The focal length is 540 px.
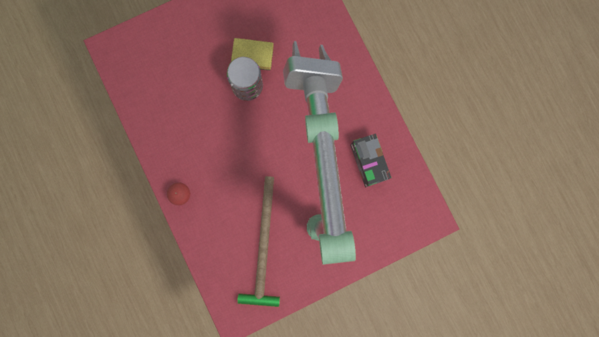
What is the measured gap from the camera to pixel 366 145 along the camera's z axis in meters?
1.418

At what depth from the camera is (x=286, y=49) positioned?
1521 millimetres

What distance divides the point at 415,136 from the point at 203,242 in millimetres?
1096

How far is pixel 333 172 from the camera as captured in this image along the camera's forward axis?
98.8cm

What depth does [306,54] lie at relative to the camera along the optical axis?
1520mm

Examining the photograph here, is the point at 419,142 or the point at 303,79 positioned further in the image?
the point at 419,142

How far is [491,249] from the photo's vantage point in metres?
2.162

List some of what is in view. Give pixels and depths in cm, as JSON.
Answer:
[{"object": "jar", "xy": [245, 78], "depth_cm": 136.7}, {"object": "sponge", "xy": [254, 51], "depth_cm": 148.6}, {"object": "hammer", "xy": [263, 254], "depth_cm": 143.5}, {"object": "box", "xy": [370, 160], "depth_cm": 141.4}]

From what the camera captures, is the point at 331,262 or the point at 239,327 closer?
the point at 331,262

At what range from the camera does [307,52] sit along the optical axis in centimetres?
152.1

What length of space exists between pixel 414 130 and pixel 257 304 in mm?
1101

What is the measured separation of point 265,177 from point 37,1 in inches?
56.80

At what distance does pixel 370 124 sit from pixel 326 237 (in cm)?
62.7

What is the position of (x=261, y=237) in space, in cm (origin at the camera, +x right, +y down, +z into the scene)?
(-10.1, 18.2, 144.1)

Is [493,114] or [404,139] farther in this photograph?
[493,114]

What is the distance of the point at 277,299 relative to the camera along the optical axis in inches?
56.04

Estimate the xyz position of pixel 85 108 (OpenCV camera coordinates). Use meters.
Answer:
(-0.869, -0.243, 2.194)

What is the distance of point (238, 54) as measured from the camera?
1.484 metres
